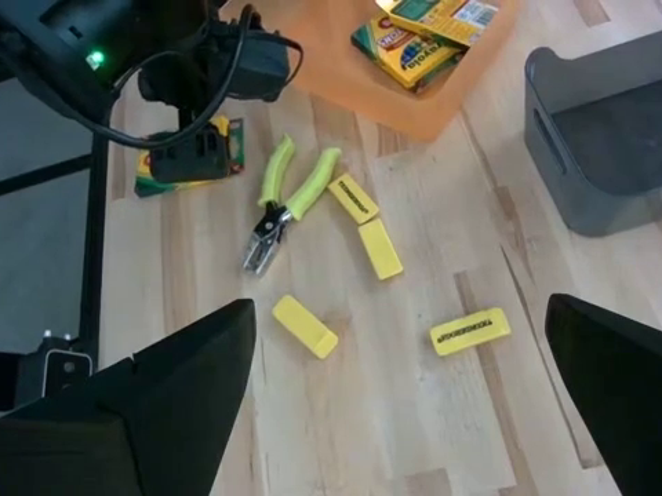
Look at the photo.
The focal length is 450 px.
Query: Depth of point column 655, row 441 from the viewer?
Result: 6.9 cm
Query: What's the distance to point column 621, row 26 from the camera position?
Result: 40.4 cm
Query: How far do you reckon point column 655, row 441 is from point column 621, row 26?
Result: 47.3 cm
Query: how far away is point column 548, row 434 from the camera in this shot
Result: 29.5 cm
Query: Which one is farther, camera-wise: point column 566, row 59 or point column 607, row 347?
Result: Point column 566, row 59
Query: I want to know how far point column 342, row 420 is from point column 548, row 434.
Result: 14.6 cm
